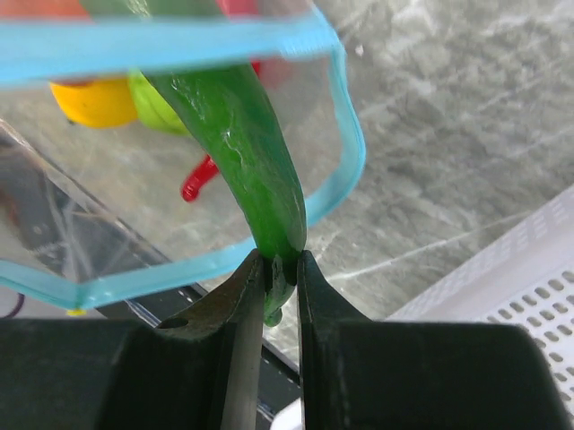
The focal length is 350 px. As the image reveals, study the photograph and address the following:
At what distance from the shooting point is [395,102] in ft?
0.720

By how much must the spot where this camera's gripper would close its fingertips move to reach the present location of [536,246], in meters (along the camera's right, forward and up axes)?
(0.117, 0.011, 0.003)

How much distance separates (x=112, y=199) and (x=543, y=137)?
13.81 inches

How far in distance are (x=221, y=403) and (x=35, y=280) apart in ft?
0.447

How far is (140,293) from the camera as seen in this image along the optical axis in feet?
0.565

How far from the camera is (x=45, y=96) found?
0.315 meters

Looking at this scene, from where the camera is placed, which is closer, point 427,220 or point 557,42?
point 557,42

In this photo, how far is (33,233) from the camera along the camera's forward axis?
37.6 cm

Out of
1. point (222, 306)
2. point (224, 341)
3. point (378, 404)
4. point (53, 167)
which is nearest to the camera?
point (378, 404)

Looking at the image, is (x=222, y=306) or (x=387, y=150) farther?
(x=387, y=150)

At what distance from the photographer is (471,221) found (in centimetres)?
23.3

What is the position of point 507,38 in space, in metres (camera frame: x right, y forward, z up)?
(0.115, 0.187, 0.094)

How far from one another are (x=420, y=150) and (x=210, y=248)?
199 mm

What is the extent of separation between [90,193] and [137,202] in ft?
0.192

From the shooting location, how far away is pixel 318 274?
111 mm

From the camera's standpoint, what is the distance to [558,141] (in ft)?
0.651

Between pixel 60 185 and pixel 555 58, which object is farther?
pixel 60 185

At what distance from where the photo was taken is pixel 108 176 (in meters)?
0.331

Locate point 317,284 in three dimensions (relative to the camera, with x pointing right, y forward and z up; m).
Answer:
(0.007, 0.101, -0.020)

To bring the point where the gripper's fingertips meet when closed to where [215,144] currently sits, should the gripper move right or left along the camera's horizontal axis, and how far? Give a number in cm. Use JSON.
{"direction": "left", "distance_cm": 1.8}

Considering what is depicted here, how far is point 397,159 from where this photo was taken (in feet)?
0.766

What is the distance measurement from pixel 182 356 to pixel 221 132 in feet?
0.233

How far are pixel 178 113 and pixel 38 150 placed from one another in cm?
33.3

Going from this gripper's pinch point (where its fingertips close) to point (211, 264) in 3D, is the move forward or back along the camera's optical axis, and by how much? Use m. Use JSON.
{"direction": "forward", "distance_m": 0.036}

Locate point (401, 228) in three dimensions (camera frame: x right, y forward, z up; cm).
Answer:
(7.7, 25.2, -1.1)

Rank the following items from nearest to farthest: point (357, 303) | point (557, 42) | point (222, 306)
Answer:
1. point (222, 306)
2. point (557, 42)
3. point (357, 303)

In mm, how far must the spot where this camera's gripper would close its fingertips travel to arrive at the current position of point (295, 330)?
202
